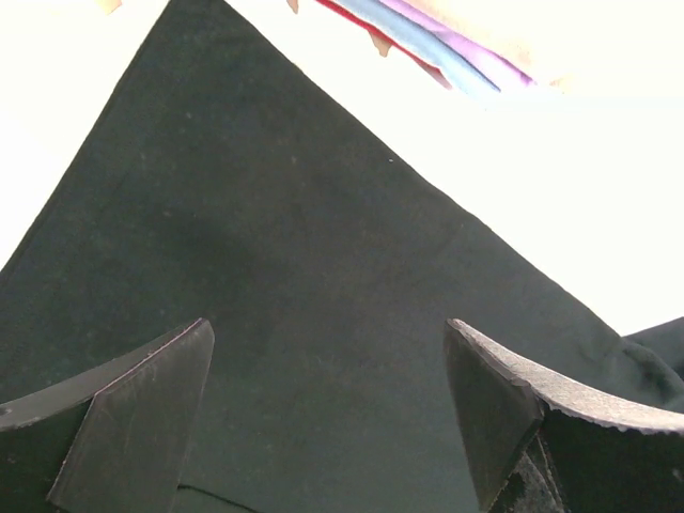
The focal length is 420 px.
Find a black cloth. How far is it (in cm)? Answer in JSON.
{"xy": [224, 197], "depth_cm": 22.9}
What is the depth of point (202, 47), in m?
0.21
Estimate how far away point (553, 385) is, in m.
0.09
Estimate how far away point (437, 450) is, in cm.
31.1
